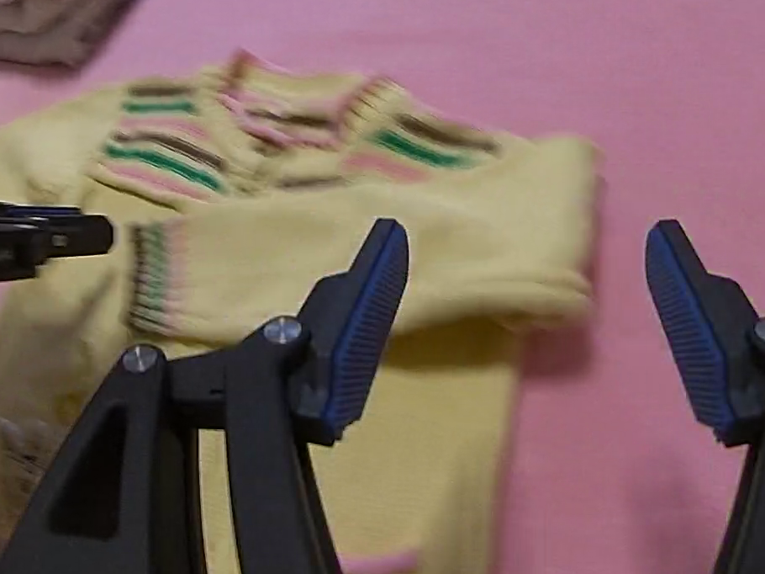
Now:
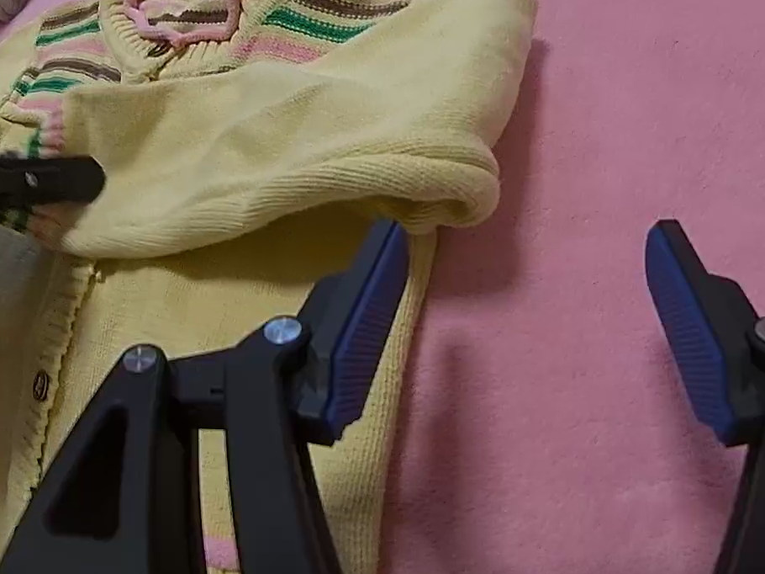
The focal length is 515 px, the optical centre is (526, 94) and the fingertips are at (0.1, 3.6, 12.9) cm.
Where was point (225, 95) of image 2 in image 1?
[344, 209]
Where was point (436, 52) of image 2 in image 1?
[533, 197]
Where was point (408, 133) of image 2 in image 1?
[523, 266]
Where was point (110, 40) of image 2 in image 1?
[213, 128]
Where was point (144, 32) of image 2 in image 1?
[247, 127]
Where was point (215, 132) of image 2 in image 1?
[339, 242]
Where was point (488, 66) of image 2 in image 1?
[577, 216]
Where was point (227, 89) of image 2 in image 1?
[345, 203]
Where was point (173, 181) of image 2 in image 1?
[303, 277]
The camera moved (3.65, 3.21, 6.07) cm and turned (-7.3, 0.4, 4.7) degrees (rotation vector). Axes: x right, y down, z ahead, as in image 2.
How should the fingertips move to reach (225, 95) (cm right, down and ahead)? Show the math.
Match in image 1: (344, 209)
Lens distortion: too large to triangulate
Estimated depth ~ 18.9 cm
Right of the camera ~ -12.6 cm
Down from the camera ~ 0.0 cm
Offset = (right, down, depth) - fingertips = (-12.6, 0.0, 18.9) - (0.1, 3.6, 12.9) = (-12.7, -3.6, 6.0) cm
If I closed now, would that point be between the fingertips? no
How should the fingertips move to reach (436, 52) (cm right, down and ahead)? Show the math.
Match in image 1: (533, 197)
Lens distortion: small
Without the rotation = (533, 197) rotated by (7.3, -0.4, -4.7) degrees = (535, 129)
Parallax in x = 535 - 436 = 99 px
Pixels from centre = 535 - 526 = 9 px
Depth = (focal length * move right - pixels from centre * move ahead) / parallax = (515 * 3.65 - 9 * 6.07) / 99 = (1879.75 - 54.63) / 99 = 1825.12 / 99 = 18.4 cm
Right of the camera = (x - centre x) * depth / focal length = (436 - 526) * 18.4 / 515 = -3.2 cm
Down from the camera = (y - centre y) * depth / focal length = (52 - 94) * 18.4 / 515 = -1.5 cm
Offset = (right, down, depth) - fingertips = (-3.2, -1.5, 18.4) - (0.1, 3.6, 12.9) = (-3.3, -5.1, 5.5) cm
If I closed now, would that point be between the fingertips? no
